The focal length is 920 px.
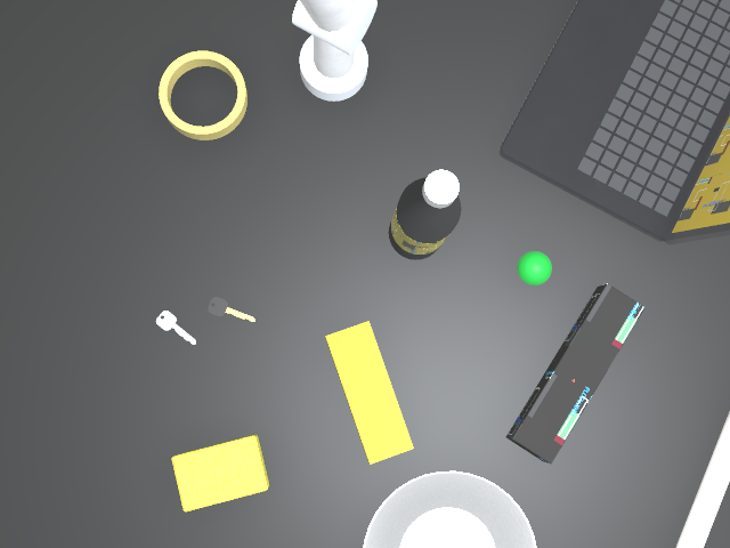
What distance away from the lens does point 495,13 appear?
1.048m

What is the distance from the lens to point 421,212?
2.746 feet

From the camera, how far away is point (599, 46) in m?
1.036

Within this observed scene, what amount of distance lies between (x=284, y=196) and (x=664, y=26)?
469mm

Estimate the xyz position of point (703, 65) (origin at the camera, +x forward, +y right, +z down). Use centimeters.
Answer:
(103.7, 38.0, -23.4)

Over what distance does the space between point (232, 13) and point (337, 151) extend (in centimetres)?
19.7

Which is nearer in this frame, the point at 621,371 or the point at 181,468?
the point at 181,468

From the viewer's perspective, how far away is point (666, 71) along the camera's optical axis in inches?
40.72

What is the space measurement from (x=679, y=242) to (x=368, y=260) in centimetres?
33.4

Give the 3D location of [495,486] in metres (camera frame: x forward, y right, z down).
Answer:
(0.958, 0.136, 0.221)

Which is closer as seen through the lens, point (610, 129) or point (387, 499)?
point (387, 499)

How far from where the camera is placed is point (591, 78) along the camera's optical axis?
1031 millimetres

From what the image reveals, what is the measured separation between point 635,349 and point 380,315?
11.08 inches

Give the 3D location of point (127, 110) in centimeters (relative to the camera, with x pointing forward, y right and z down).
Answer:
(101.6, -26.2, -18.0)

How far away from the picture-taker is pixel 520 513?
3.137 ft

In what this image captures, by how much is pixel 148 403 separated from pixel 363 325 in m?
0.246

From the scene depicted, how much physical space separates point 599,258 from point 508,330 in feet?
0.427

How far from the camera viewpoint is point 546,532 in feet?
3.209

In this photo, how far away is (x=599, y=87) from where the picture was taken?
103.0 cm

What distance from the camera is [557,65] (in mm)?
1031
